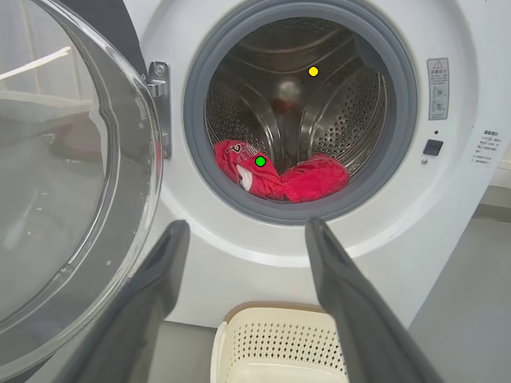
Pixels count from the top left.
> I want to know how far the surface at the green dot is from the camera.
52.2cm
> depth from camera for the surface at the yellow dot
64.1cm
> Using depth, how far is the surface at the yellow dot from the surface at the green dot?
26.9cm
